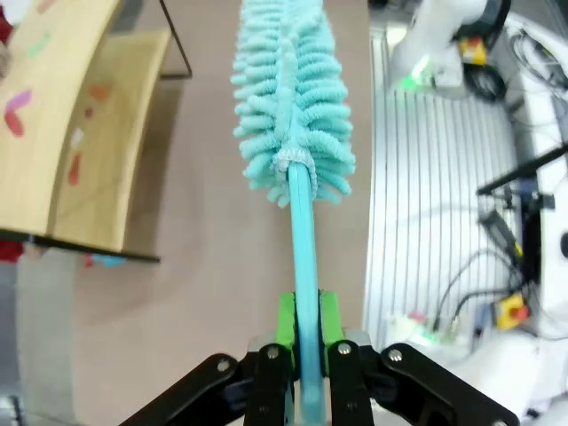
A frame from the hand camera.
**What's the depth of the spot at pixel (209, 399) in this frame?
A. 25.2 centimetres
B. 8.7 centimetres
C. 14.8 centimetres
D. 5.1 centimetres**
B

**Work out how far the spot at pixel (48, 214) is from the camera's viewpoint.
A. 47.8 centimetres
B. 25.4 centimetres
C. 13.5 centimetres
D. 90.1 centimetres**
B

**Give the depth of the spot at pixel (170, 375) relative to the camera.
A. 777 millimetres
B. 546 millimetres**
B

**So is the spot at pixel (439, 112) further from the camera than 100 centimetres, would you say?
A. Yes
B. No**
B

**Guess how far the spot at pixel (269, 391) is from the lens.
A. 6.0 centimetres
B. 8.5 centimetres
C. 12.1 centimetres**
B

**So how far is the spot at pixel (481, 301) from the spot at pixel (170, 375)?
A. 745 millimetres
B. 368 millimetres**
A

